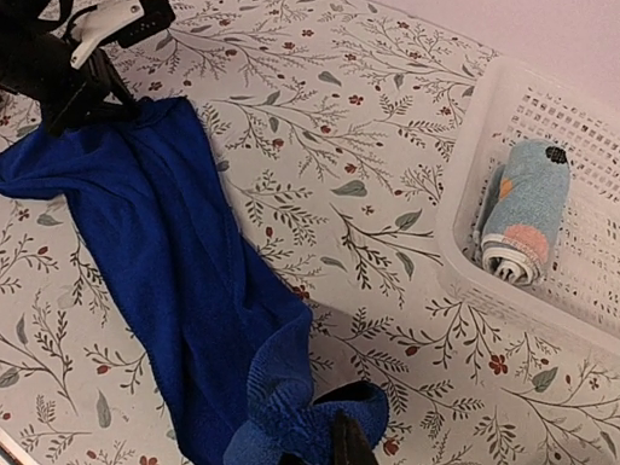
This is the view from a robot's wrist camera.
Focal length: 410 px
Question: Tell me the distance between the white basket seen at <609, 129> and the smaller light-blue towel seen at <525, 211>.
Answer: about 16 cm

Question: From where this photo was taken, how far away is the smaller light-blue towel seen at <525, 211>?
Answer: about 32 cm

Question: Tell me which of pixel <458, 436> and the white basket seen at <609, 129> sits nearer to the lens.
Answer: pixel <458, 436>

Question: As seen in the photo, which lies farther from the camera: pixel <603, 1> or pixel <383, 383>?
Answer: pixel <603, 1>

